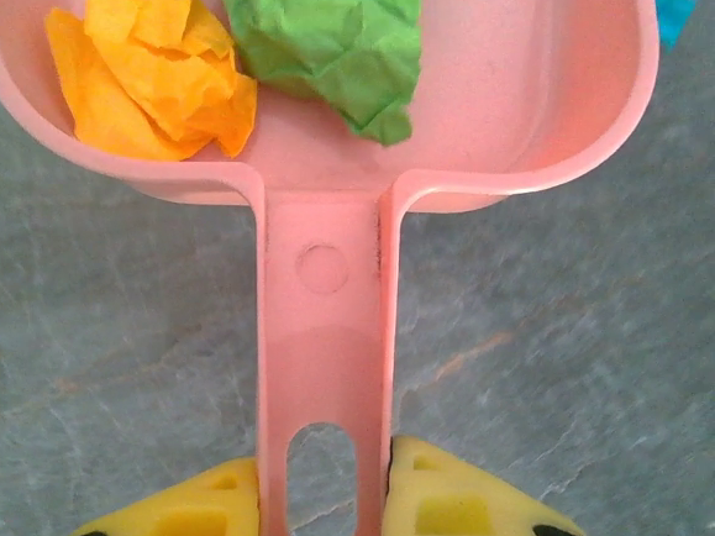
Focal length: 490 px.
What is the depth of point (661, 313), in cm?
30.5
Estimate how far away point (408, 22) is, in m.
0.114
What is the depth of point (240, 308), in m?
0.258
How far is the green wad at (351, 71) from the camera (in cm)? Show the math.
Physical size ~ 4.2 cm
Edges: (248, 71), (420, 71)
Apparent size = 420 - 248 = 172 px
Depth = focal length * physical size / apparent size = 490 * 4.2 / 172 = 12.0 cm
